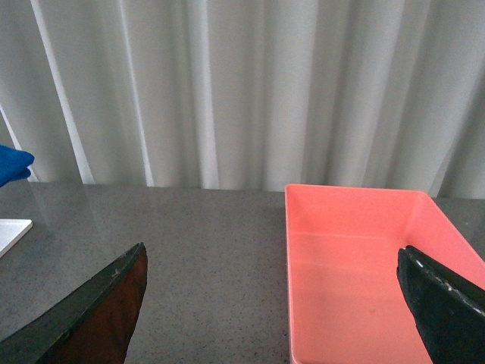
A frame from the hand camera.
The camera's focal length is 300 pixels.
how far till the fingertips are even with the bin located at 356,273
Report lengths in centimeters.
27.1
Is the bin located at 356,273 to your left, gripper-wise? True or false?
false
